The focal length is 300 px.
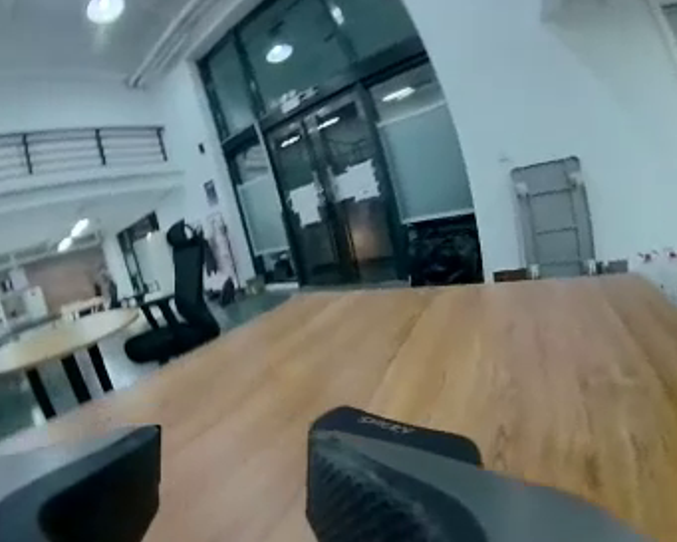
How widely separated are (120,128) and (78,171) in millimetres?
1197

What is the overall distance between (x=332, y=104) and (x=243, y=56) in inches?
71.24

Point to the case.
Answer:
[398,431]

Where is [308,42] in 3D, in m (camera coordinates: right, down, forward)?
(-0.197, -3.053, 3.565)

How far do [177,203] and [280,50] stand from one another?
3167 millimetres

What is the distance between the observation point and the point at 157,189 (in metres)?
4.47

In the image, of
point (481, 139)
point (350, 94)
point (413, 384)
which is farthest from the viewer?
point (350, 94)

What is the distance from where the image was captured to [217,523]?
7.85 inches

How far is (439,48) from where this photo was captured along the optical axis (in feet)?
8.80

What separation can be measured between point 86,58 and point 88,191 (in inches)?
96.26

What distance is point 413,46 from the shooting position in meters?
2.96

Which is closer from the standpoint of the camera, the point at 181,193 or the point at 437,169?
the point at 437,169

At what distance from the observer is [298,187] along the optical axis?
4225mm

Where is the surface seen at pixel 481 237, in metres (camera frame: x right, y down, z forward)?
(1.410, -0.328, 3.029)

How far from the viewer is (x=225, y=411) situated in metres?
0.38

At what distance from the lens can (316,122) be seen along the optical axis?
3.82 metres

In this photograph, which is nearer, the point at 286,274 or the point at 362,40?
the point at 362,40

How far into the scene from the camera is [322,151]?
389.5 cm
